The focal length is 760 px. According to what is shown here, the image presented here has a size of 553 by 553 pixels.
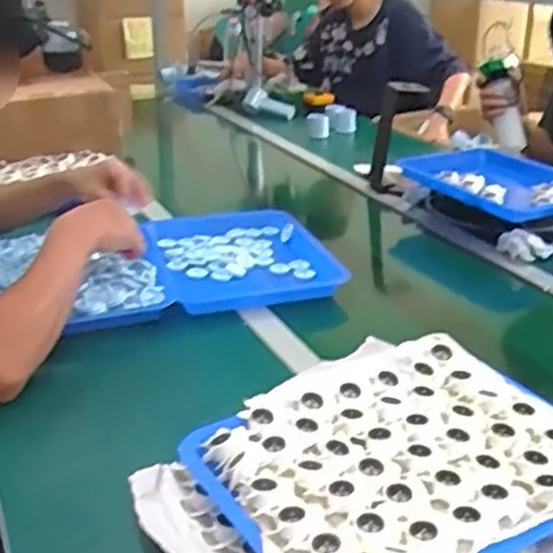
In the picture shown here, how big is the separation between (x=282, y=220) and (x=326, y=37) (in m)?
1.501

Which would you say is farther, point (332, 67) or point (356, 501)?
point (332, 67)

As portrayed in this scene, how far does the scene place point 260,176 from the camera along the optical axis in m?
2.336

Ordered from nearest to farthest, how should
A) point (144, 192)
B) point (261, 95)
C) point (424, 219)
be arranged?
point (144, 192), point (424, 219), point (261, 95)

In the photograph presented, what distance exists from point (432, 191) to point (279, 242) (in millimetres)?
362

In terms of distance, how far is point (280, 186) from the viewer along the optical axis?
2.319 metres

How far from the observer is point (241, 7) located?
2129 millimetres

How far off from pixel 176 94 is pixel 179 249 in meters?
1.515

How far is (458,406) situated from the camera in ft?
2.331

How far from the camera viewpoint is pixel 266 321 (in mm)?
1058

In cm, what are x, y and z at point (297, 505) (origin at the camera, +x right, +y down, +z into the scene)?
(1.7, 17.7, 58.6)

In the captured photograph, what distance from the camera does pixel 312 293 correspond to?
1078 mm

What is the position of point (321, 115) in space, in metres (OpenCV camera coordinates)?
(0.120, -0.424, 1.997)

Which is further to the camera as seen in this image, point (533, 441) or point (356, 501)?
point (533, 441)

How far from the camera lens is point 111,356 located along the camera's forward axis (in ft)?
3.091

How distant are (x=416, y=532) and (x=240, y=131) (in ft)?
6.123

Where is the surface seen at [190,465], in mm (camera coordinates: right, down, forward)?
(-76, 167, 673)

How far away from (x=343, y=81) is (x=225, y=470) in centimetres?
215.6

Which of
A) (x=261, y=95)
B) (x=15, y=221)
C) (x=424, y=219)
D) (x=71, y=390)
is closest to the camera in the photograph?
(x=71, y=390)

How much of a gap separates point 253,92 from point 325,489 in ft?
6.055

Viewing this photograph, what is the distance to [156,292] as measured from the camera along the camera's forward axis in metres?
1.023

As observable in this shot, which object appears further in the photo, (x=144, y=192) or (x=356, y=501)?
(x=144, y=192)

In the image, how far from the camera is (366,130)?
213.2 centimetres
